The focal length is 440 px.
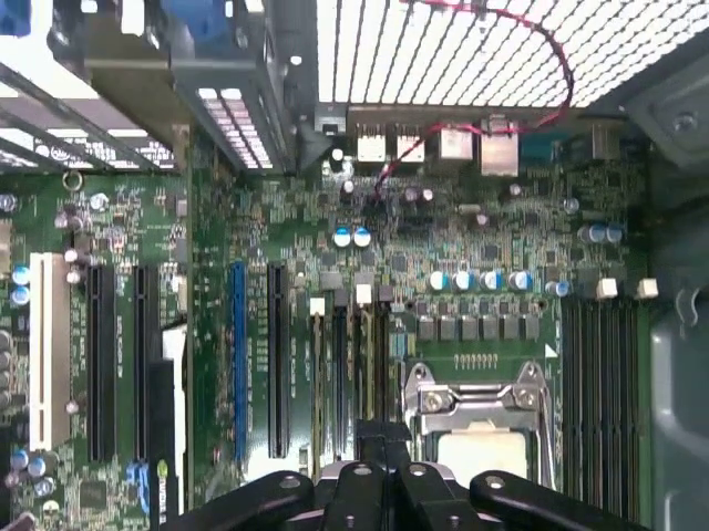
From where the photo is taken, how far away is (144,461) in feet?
0.635

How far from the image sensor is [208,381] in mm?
155

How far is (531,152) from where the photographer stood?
0.212 meters

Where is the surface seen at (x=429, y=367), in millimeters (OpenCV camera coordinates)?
(37, 47, 213)

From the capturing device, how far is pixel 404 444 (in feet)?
0.450

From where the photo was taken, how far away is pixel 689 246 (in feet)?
0.650

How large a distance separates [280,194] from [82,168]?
90 mm

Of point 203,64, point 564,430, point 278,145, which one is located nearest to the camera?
point 203,64

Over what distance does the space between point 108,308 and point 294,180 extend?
105mm

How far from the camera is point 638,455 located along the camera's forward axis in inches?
8.53

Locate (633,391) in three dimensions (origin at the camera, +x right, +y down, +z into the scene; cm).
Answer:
(13.9, 5.9, 21.6)

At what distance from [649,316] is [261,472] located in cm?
20.8

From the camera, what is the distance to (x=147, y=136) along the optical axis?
159mm

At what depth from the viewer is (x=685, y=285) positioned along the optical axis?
0.203 meters

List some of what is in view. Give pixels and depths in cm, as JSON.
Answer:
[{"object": "processor socket", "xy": [478, 412], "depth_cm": 20.9}, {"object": "ram", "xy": [380, 360], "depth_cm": 21.0}]

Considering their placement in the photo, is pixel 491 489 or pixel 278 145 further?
pixel 278 145

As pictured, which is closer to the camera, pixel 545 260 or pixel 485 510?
pixel 485 510

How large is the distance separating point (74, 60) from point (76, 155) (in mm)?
95
